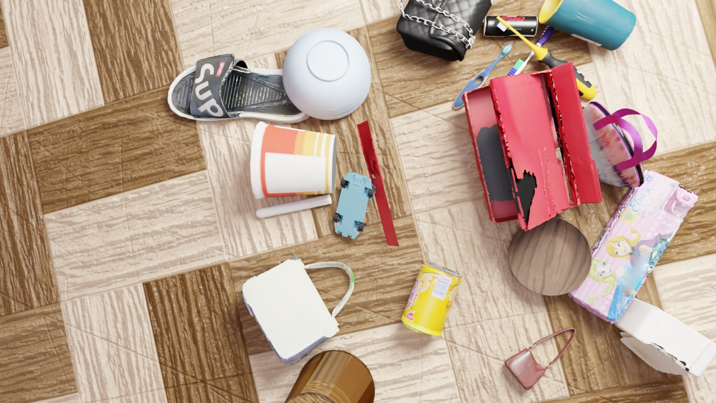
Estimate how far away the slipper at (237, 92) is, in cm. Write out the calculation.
Opposite edges: (173, 112), (308, 115)
True size across the line of sight ≈ 23.0 cm
Size in pixels = √((308 − 173)² + (115 − 112)²) = 135 px
Focal length ≈ 510 px
Distance = focal length × true size ÷ size in pixels = 510 × 23.0 ÷ 135 = 86.9 cm
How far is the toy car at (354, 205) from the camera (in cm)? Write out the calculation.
Opposite edges: (362, 174), (344, 237)
True size across the line of sight ≈ 10.7 cm
Size in pixels = √((362 − 344)² + (237 − 174)²) = 66 px
Distance = focal length × true size ÷ size in pixels = 510 × 10.7 ÷ 66 = 82.7 cm
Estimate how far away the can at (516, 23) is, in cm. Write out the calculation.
Opposite edges: (483, 26), (537, 26)
True size across the line of sight ≈ 8.7 cm
Size in pixels = 537 − 483 = 54 px
Distance = focal length × true size ÷ size in pixels = 510 × 8.7 ÷ 54 = 82.2 cm
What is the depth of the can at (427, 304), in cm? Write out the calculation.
Opposite edges: (443, 266), (418, 332)
True size across the line of sight ≈ 11.0 cm
Size in pixels = √((443 − 418)² + (332 − 266)²) = 71 px
Distance = focal length × true size ÷ size in pixels = 510 × 11.0 ÷ 71 = 79.0 cm
